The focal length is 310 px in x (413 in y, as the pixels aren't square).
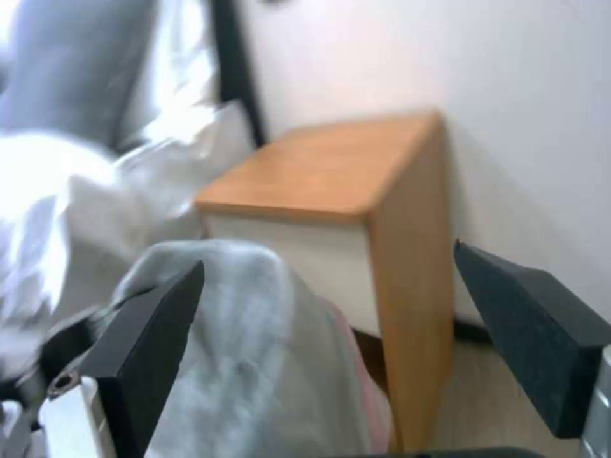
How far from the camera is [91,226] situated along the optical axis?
16.36 inches

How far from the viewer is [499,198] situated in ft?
2.037

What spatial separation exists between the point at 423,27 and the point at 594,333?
2.012 ft

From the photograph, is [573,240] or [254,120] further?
[254,120]

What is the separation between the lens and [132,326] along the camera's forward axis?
0.278 feet

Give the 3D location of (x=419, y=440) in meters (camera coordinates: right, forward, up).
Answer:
(0.225, 0.612, -0.320)

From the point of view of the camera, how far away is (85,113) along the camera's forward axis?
2.048 feet

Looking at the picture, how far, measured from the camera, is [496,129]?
0.580 m

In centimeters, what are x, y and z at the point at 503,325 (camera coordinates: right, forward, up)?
(6.3, 9.8, -2.4)

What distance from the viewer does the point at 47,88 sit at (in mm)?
601

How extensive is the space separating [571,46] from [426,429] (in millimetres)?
577

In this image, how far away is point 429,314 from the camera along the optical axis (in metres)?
0.626

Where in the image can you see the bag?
(255, 356)

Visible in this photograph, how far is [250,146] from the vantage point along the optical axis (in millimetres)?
868

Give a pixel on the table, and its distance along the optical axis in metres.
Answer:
(331,166), 0.526 metres

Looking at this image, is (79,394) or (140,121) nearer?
(79,394)

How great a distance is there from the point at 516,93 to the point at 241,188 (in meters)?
0.505

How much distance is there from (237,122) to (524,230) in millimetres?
694

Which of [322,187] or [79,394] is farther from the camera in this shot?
[322,187]
